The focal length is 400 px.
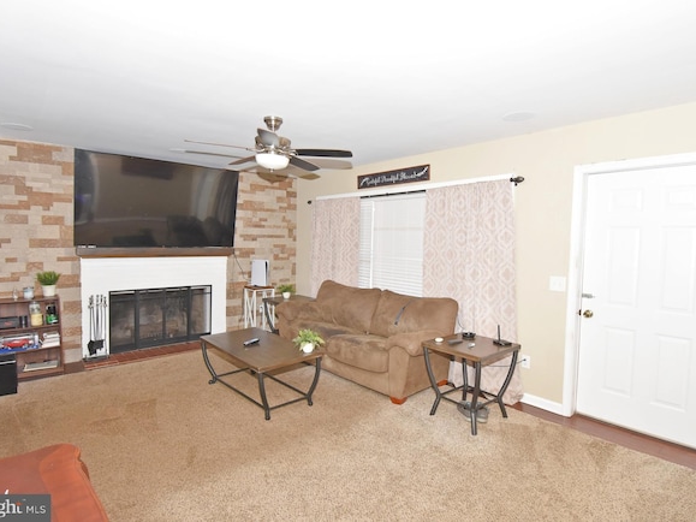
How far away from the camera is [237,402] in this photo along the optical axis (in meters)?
3.64

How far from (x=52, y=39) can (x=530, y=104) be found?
2960 mm

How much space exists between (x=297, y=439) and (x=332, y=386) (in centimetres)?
112

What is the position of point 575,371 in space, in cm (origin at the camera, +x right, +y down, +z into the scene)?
(202, 98, 353)

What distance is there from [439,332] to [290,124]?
93.0 inches

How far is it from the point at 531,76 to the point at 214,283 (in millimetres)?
4748

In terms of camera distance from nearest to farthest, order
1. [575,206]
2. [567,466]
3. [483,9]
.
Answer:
1. [483,9]
2. [567,466]
3. [575,206]

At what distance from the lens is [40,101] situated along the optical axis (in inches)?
120

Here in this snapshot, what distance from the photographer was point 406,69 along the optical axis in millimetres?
2353

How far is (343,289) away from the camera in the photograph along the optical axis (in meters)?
5.19

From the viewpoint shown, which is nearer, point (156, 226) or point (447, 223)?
point (447, 223)

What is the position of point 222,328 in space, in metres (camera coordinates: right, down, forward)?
(-1.82, 0.99, 5.85)

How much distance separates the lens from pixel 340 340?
13.5 ft

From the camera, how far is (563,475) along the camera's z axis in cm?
258

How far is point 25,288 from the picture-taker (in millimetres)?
4237

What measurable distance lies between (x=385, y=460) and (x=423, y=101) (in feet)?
8.32

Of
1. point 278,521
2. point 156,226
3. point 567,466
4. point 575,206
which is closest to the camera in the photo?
point 278,521

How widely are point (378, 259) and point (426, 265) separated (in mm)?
881

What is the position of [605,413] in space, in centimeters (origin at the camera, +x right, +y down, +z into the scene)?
(220, 130, 340)

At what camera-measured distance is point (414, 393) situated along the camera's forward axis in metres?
3.81

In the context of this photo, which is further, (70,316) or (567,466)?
(70,316)

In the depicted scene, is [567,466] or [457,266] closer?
[567,466]

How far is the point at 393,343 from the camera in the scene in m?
3.62
